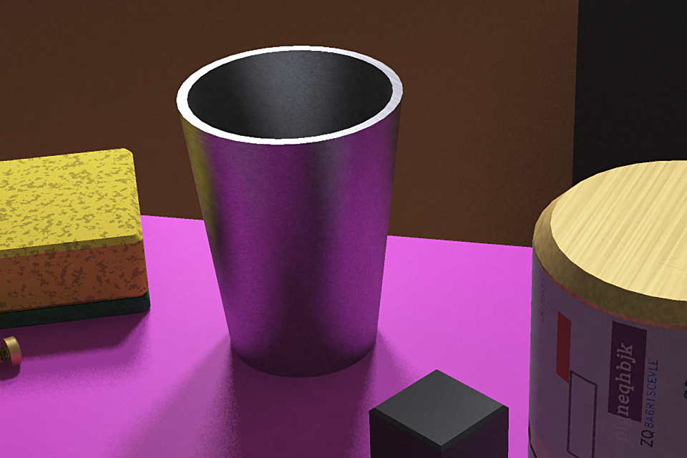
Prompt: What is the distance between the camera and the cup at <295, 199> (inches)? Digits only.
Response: 19.7

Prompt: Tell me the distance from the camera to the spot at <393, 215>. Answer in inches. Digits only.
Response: 75.3

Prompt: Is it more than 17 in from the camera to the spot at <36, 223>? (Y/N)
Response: Y

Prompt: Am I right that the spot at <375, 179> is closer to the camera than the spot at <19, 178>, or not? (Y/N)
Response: Y

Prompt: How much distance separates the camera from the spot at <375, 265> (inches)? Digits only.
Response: 21.0

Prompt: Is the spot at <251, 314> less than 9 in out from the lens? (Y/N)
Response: N

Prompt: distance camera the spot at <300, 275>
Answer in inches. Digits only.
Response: 20.4

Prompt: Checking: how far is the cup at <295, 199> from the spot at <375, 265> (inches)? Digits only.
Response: 1.8

